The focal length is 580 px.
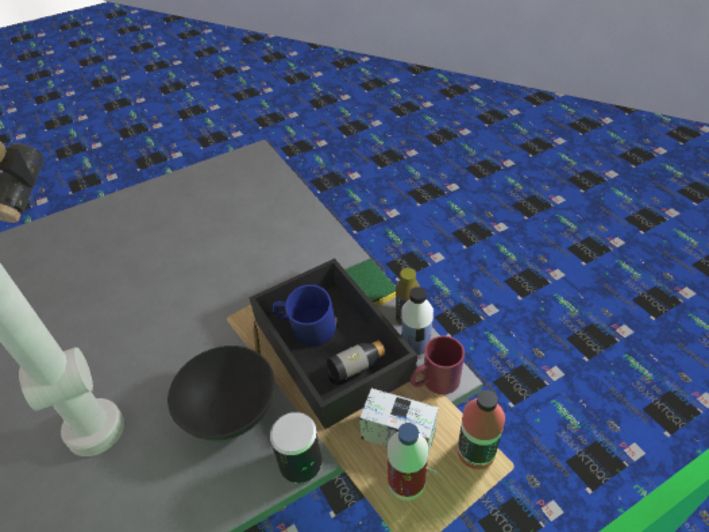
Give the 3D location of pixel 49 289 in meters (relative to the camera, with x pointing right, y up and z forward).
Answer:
(-0.692, -0.053, 1.314)

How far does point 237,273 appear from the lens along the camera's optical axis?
4.335 feet

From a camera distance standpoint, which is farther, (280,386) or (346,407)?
(280,386)

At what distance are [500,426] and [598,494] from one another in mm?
1034

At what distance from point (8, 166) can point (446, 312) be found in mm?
1572

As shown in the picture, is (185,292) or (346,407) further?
(185,292)

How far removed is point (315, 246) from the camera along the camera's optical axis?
1.371m

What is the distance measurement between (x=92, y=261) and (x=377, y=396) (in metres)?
0.798

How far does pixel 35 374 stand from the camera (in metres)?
0.872

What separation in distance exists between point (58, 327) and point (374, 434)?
2.383 feet

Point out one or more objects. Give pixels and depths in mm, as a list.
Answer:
- bottle [417,320]: 1048 mm
- bowl [222,393]: 1094 mm
- jar [11,189]: 1061 mm
- mug [436,374]: 1033 mm

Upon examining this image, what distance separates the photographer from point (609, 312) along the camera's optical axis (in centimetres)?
216.2

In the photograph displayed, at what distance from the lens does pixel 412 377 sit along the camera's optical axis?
40.64 inches

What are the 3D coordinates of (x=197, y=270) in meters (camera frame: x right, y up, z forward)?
(-0.361, -0.011, 1.334)

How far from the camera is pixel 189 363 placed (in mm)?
1068

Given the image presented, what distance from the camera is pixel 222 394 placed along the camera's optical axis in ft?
3.584

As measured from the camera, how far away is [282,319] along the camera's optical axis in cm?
121.5
